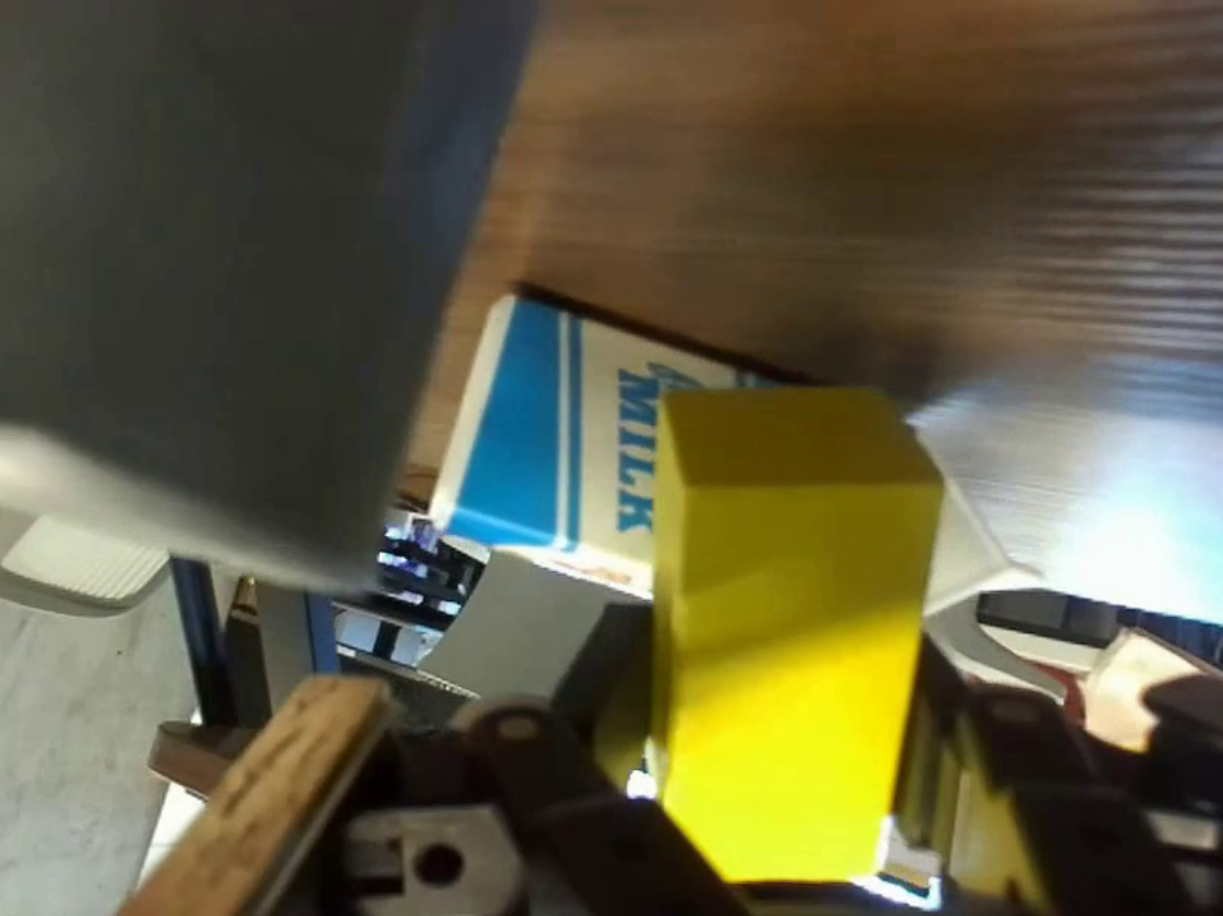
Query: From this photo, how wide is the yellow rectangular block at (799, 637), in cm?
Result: 3.3
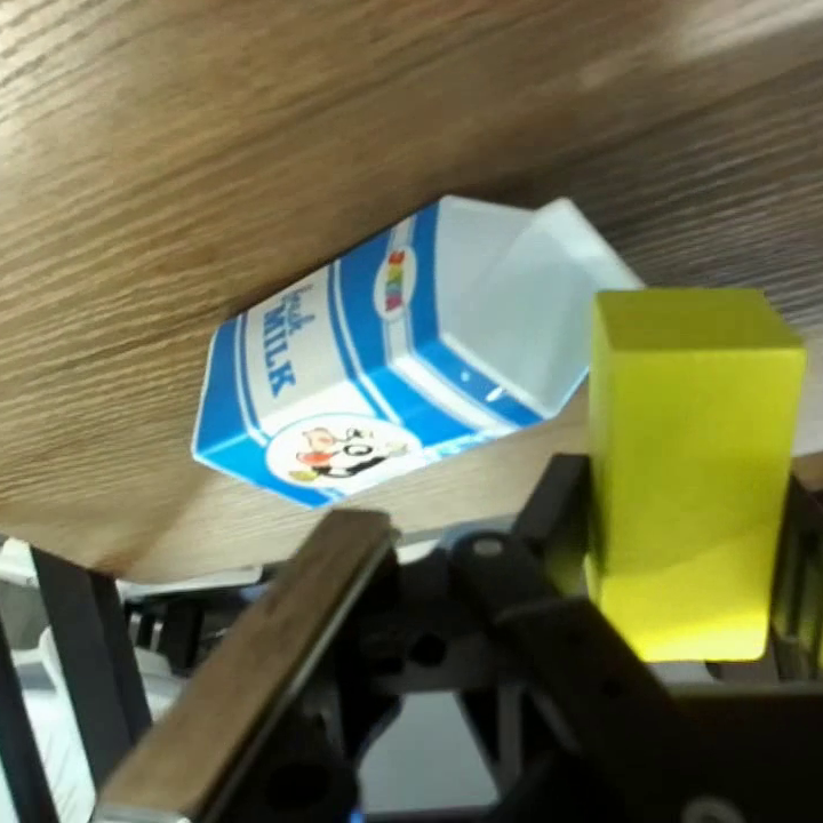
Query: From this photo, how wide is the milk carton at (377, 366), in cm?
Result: 5.2
